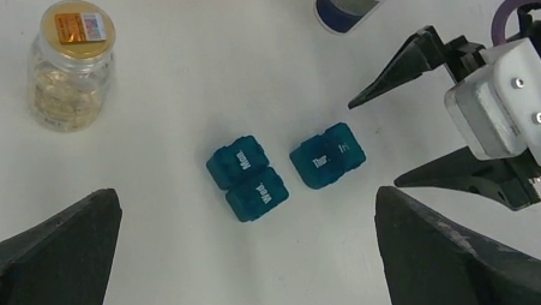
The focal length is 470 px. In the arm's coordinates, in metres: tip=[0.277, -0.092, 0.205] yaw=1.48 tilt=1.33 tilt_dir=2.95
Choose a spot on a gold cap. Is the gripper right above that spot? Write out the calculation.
Gold cap: pixel (74, 27)
Going straight down, the gripper lands at: (132, 275)
Error right in the image: about -0.061 m
Error up in the image: about 0.116 m
Image right, in the arm's axes = (cos(yaw), sin(yaw)) = (cos(1.48), sin(1.48)) = (0.091, 0.996)
Image up, in the arm's axes = (-sin(yaw), cos(yaw)) = (-0.996, 0.091)
Move = error right * image right + error up * image up = -0.061 * (0.091, 0.996) + 0.116 * (-0.996, 0.091) = (-0.121, -0.050) m
Goal = tip + move = (0.277, -0.092) + (-0.121, -0.050) = (0.156, -0.142) m
Distance to move = sqrt((-0.121)^2 + (-0.050)^2) = 0.131 m
Lined up (within 0.02 m)? 0.131 >= 0.02, so no
